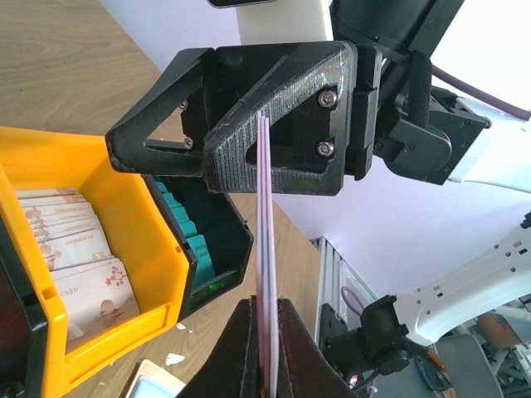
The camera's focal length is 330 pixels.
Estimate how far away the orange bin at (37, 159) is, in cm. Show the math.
Physical span ≈ 18.0 cm
Edge pixels: (70, 135), (121, 354)
Span in the image = √((121 - 70)² + (354 - 135)²) = 225 px
Distance from the camera = focal length × physical span / span in the image = 330 × 18.0 / 225 = 26.4 cm
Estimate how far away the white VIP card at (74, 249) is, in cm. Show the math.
Physical span ≈ 2.7 cm
Edge pixels: (71, 234), (78, 263)
Span in the image = √((78 - 71)² + (263 - 234)²) = 30 px
Distance from the camera = focal length × physical span / span in the image = 330 × 2.7 / 30 = 29.7 cm
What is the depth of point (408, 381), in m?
0.717
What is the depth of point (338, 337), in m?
0.522
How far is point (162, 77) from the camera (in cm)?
14.4
